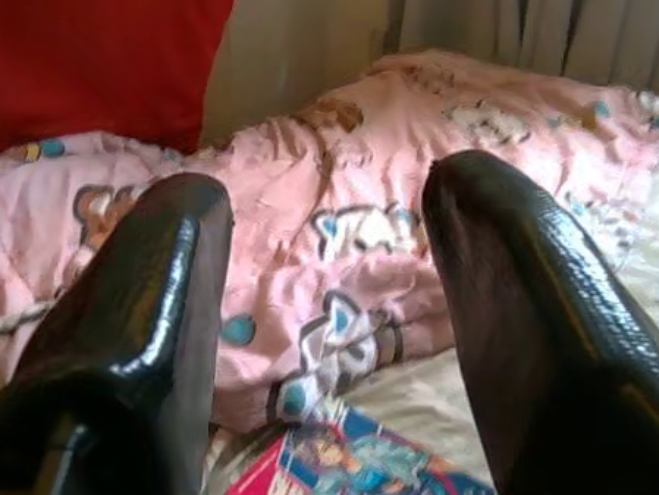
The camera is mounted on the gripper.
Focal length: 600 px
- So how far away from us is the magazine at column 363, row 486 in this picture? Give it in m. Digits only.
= 0.507
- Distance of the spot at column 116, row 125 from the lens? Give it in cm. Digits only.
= 99.6
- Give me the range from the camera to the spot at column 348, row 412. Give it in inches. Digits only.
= 22.7
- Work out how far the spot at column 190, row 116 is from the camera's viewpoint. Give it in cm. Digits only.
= 110.4
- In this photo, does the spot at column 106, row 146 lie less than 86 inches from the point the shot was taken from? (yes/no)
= yes
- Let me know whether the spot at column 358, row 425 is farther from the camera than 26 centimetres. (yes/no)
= yes
